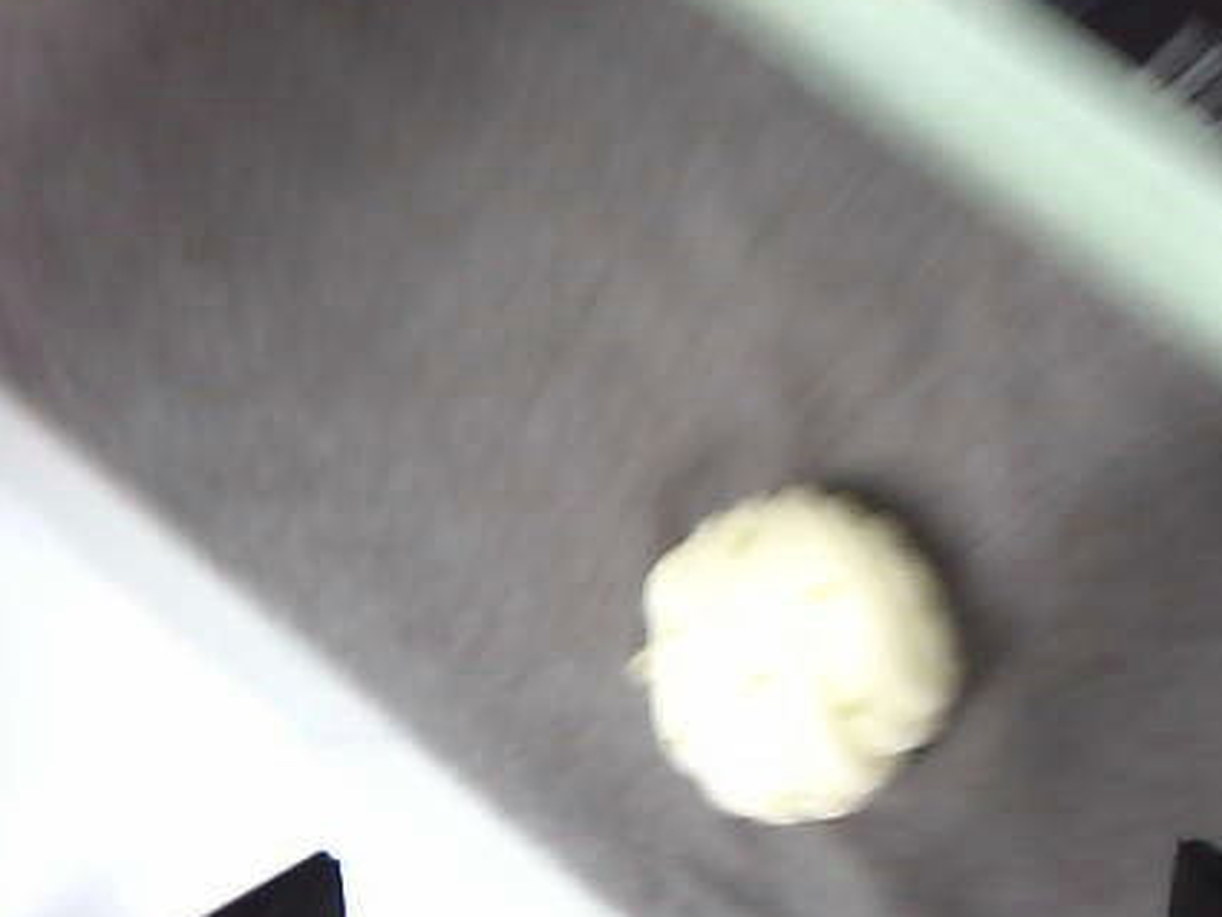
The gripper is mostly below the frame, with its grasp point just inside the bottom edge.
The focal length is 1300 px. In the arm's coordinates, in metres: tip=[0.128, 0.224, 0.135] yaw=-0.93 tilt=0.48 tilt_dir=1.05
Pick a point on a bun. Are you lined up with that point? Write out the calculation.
Bun: pixel (794, 653)
Where the gripper would land: (874, 796)
Error right in the picture ~ -0.012 m
Error up in the picture ~ 0.024 m
Picture right, in the arm's axes = (cos(yaw), sin(yaw)) = (cos(-0.93), sin(-0.93)) = (0.598, -0.802)
Picture up, in the arm's axes = (-sin(yaw), cos(yaw)) = (0.802, 0.598)
Move = error right * picture right + error up * picture up = -0.012 * (0.598, -0.802) + 0.024 * (0.802, 0.598) = (0.012, 0.024) m
New position = tip + move = (0.128, 0.224) + (0.012, 0.024) = (0.140, 0.248) m
Distance to move = sqrt(0.012**2 + 0.024**2) = 0.027 m
Lined up (within 0.02 m)? 0.027 >= 0.02, so no
